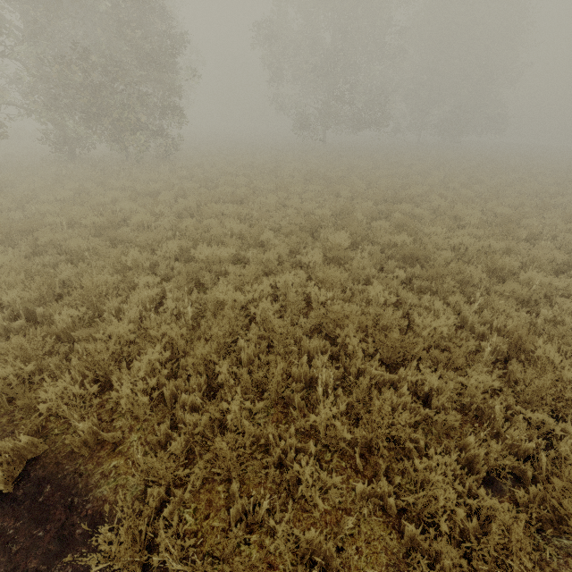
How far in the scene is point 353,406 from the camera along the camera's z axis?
3932mm

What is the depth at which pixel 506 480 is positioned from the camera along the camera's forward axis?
3.18 metres

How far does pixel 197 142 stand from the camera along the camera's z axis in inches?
1252

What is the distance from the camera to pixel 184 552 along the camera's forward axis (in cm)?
251

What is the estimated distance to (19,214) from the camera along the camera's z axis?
953 cm

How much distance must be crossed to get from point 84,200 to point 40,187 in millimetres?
3089

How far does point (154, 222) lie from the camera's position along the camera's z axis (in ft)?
30.3

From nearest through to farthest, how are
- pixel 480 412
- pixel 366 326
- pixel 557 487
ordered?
pixel 557 487, pixel 480 412, pixel 366 326

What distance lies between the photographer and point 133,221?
8.61 metres

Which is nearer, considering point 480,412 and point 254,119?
point 480,412

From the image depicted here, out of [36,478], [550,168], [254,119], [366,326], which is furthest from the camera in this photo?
[254,119]

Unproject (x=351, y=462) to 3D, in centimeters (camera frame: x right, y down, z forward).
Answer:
(76, 203, 329)

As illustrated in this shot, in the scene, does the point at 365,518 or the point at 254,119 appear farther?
the point at 254,119

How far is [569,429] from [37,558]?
18.8ft

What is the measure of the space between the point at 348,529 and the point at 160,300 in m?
4.99

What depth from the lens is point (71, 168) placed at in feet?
50.1

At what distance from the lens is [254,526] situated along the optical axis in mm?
2748

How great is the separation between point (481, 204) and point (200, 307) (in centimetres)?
1274

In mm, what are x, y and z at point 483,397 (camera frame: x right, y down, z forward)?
(2608, 1473, 3785)

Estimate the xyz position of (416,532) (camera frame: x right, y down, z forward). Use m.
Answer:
(1.17, 2.21, 2.57)

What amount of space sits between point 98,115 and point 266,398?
681 inches

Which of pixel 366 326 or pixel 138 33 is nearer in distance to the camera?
pixel 366 326
